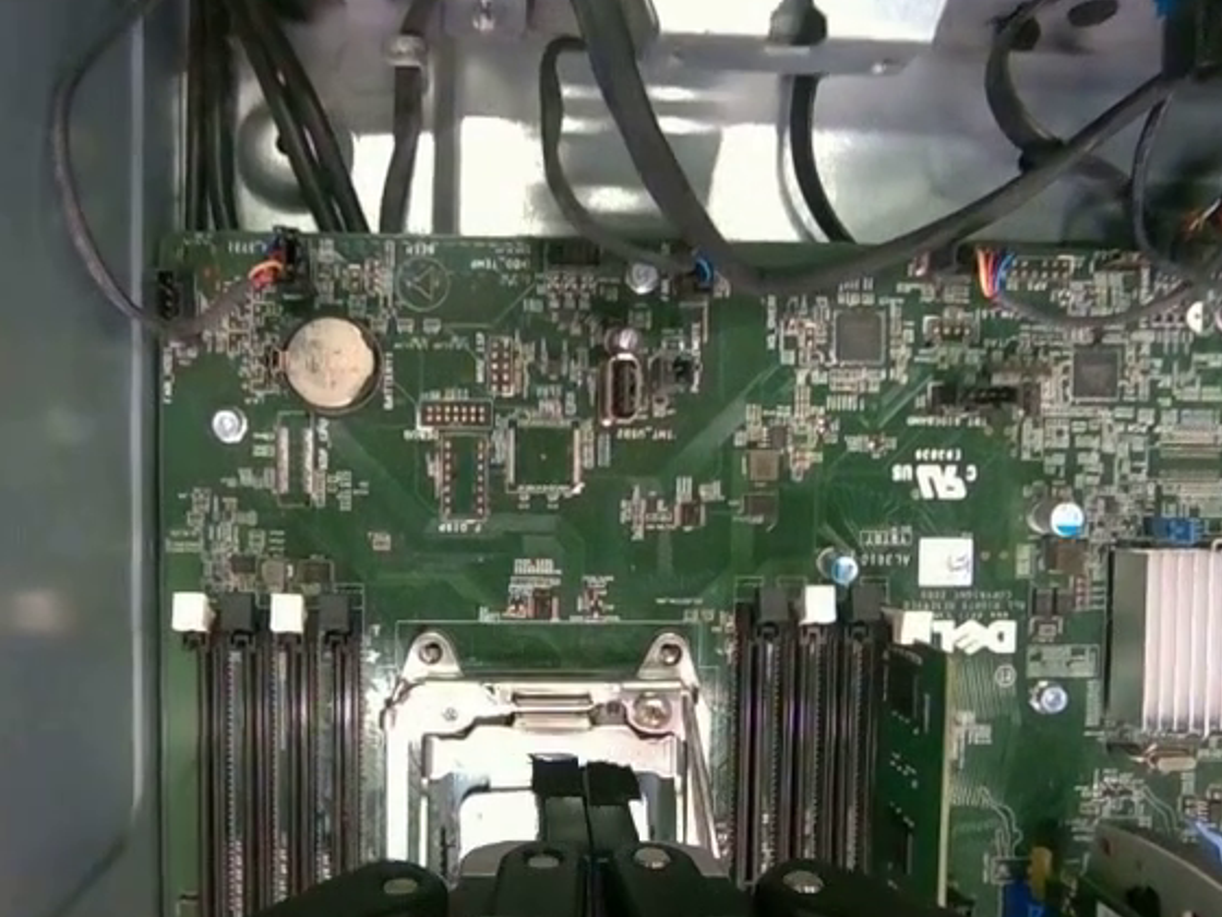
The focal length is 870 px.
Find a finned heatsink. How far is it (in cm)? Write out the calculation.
Location: (1172, 603)
Endpoints: (1169, 551), (1169, 732)
Size in the image = 732 − 551 = 181 px
Actual size ≈ 4.2 cm
Distance = focal length × actual size ÷ size in the image = 870 × 4.2 ÷ 181 = 20.2 cm
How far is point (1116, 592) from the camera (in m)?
0.204
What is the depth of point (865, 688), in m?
0.202
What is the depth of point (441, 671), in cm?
20.1
